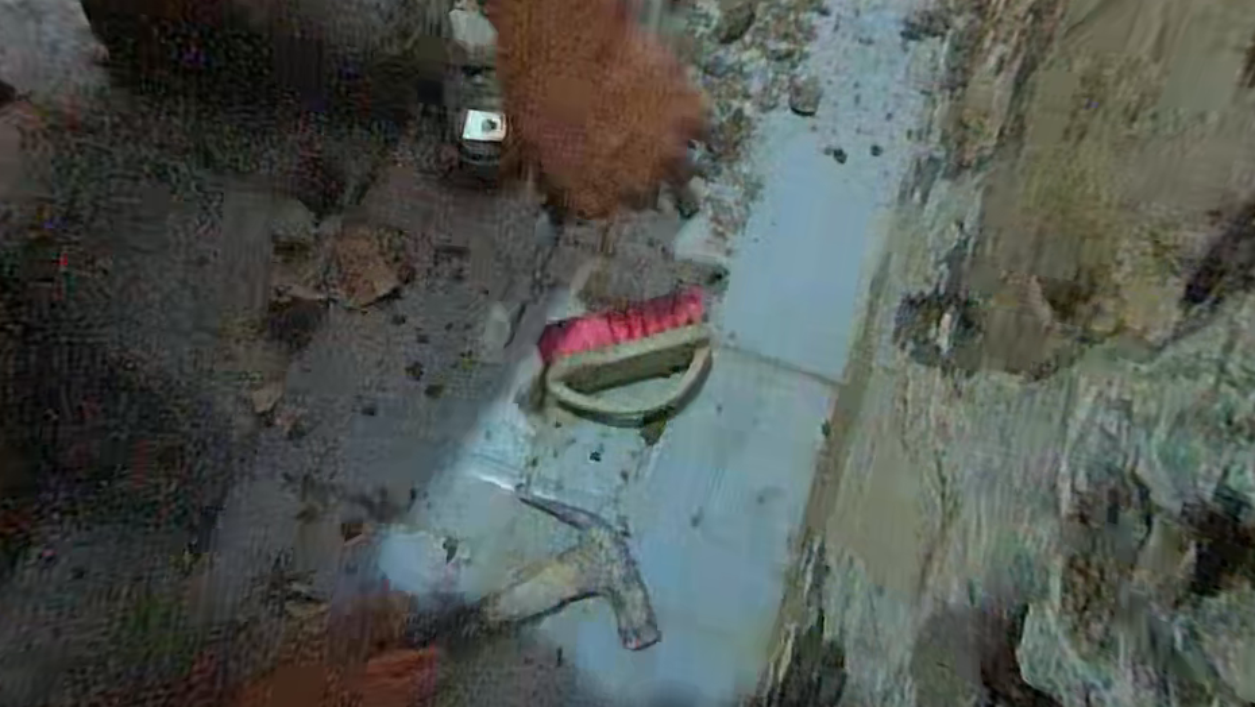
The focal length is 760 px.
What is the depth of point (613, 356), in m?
0.516
